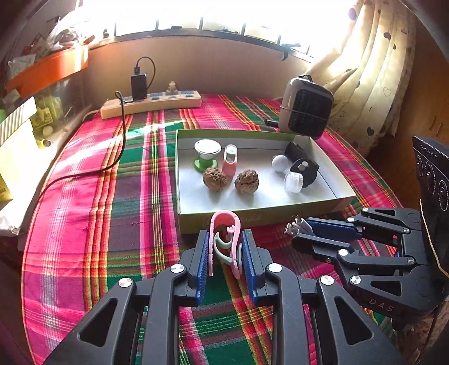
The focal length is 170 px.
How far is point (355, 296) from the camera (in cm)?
6.7
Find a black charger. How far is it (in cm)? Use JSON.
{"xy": [139, 86], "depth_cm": 31.7}
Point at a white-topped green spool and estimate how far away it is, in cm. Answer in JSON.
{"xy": [207, 154], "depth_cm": 20.7}
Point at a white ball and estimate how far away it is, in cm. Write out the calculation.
Pixel: (280, 163)
Edges: (281, 172), (282, 154)
Size in pixels = sqrt((282 - 281)^2 + (172 - 154)^2) = 18 px
Actual size: about 2.6 cm
Depth = focal length * actual size / size in pixels = 170 * 2.6 / 18 = 24.6 cm
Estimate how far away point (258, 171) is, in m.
0.249
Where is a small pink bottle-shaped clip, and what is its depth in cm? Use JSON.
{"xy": [230, 161], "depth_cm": 22.6}
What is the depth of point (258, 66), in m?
0.478
